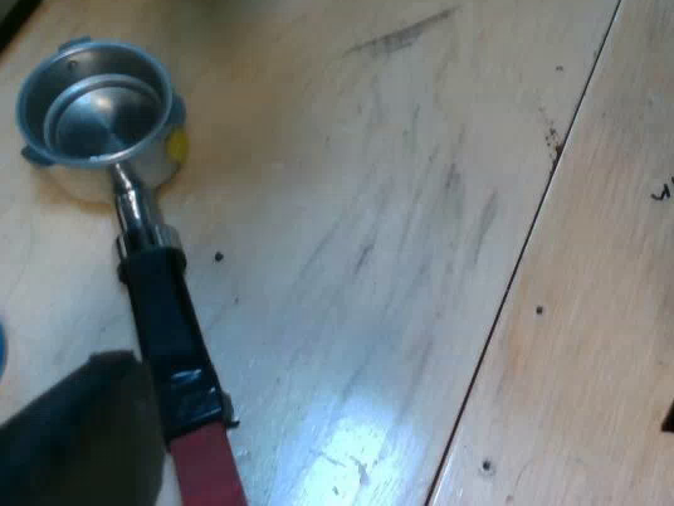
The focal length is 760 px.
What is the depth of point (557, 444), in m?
0.31
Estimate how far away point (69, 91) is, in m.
0.32
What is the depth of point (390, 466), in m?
0.30
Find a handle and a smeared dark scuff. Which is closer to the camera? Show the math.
Handle: pixel (193, 402), depth ≈ 27.3 cm
Smeared dark scuff: pixel (385, 45), depth ≈ 37.8 cm
Compare the depths: 27.3 < 37.8
Answer: handle
